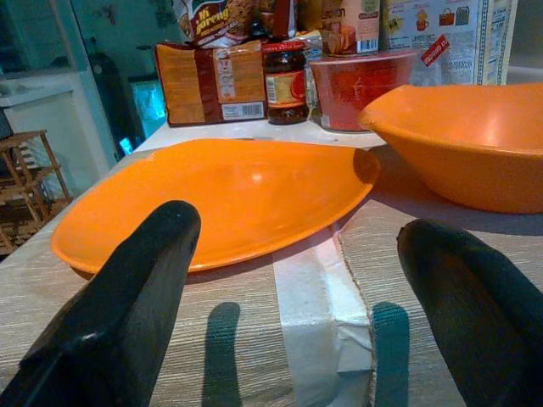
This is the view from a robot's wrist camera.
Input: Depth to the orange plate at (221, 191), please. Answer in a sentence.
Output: I'd estimate 289 millimeters.
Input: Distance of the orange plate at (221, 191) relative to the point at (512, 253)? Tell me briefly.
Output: Roughly 203 millimeters in a straight line.
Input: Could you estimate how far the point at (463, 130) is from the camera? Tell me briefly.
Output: Roughly 294 millimeters.
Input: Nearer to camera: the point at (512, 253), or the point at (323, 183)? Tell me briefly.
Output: Should be the point at (512, 253).
